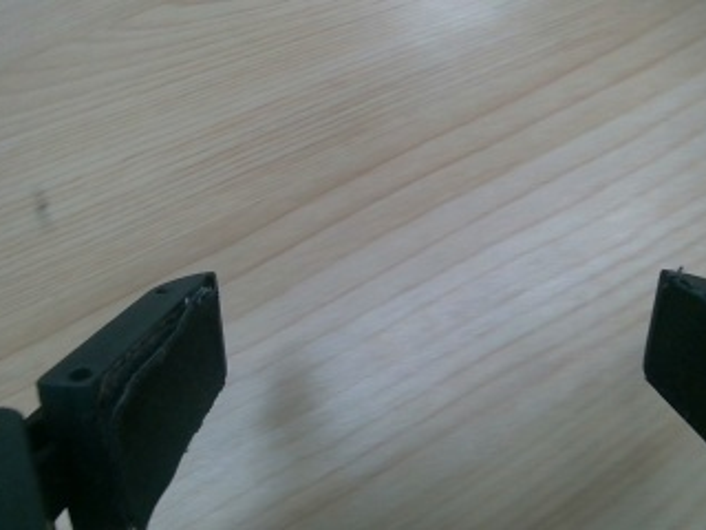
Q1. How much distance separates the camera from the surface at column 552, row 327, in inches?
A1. about 4.8 in

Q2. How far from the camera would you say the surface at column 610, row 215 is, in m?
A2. about 0.131 m

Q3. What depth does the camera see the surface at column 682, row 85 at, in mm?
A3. about 145 mm

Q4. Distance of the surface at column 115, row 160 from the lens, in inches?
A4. about 6.2 in

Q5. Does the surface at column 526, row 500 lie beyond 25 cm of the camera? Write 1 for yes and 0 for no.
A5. 0

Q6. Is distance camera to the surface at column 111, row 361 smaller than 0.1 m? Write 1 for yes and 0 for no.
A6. 1

